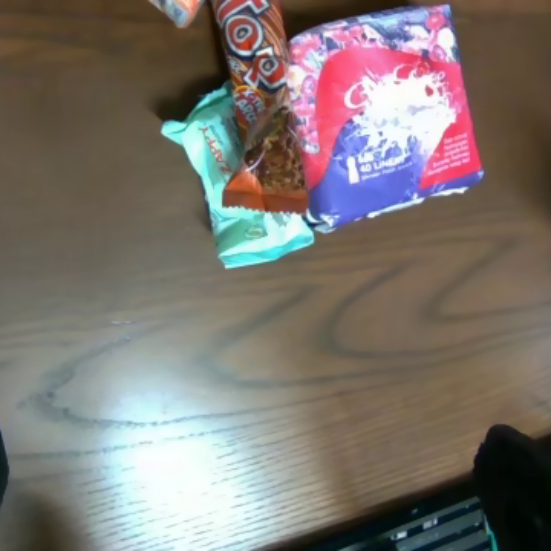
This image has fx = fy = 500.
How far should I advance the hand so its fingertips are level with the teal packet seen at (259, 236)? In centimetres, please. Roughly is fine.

23 centimetres

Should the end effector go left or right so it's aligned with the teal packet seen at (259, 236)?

Right

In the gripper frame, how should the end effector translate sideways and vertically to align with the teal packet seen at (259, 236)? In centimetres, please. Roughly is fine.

Right: 1 centimetre; down: 5 centimetres

